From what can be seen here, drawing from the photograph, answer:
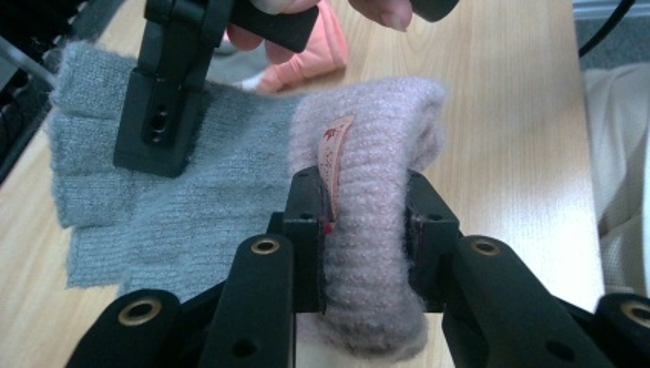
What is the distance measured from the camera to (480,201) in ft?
0.749

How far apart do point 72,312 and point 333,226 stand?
0.316m

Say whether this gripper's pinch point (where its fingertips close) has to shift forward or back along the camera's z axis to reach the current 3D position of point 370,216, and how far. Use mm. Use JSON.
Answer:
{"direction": "back", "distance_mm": 27}

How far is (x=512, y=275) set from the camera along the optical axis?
62mm

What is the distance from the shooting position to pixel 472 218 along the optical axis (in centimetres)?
22.5

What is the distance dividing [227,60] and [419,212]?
11.41 inches

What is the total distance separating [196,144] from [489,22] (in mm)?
284

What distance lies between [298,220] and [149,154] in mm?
77

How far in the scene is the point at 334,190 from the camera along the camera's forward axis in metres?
0.094

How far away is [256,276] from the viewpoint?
6.3cm

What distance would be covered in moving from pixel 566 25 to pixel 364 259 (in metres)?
0.305

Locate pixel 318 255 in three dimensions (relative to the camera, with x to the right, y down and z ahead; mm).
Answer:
(-1, 17, 77)

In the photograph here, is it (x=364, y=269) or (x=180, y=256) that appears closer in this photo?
(x=364, y=269)

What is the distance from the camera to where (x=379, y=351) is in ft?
0.267

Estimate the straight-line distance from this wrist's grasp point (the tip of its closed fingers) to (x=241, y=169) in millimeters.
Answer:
50

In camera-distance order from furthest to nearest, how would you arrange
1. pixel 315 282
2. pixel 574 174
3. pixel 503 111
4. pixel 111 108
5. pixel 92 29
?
pixel 92 29 > pixel 503 111 > pixel 574 174 > pixel 111 108 > pixel 315 282

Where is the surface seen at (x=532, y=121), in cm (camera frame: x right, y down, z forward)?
(15.4, -4.5, 24.2)

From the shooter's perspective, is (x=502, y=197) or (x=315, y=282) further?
(x=502, y=197)

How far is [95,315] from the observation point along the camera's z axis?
0.922 feet

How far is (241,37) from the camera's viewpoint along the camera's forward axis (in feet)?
0.429

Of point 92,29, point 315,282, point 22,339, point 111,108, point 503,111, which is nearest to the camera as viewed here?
point 315,282

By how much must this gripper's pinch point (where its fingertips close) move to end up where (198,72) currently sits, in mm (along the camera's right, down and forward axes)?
(-54, -45, 2)

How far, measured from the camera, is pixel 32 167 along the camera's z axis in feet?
1.325

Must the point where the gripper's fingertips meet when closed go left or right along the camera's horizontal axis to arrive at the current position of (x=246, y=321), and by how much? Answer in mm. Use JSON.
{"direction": "left", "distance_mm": 23}

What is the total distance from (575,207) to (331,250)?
0.198 metres

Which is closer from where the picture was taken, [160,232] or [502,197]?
[160,232]

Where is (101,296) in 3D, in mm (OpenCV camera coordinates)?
(-193, 99, 287)
